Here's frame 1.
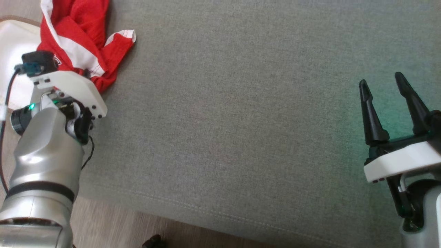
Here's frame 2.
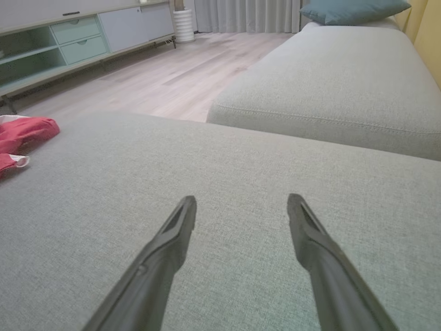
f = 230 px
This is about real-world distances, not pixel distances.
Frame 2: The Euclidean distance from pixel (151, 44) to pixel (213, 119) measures 10 ft.
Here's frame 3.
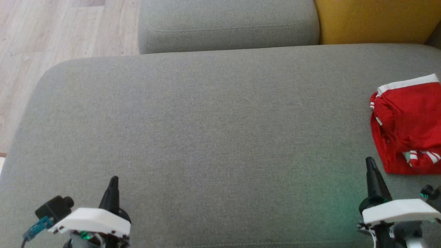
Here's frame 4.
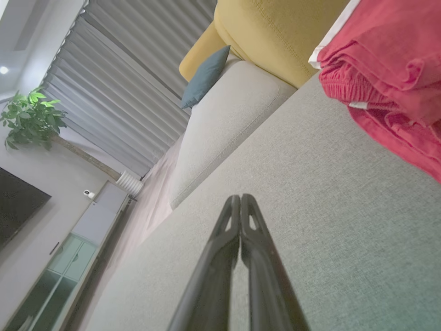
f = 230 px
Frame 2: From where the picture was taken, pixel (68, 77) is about 8 ft away.
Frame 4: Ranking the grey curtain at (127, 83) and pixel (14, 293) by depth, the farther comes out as the grey curtain at (127, 83).
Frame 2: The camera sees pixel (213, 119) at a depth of 2 ft.
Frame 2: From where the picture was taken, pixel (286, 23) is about 11 ft away.
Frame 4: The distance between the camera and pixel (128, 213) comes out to 11 ft.
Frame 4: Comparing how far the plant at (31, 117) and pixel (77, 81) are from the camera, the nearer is the plant at (31, 117).
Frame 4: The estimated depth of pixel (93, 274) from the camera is 8 ft.
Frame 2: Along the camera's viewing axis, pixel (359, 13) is 4 ft out.
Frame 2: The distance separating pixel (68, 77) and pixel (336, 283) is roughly 10 ft.
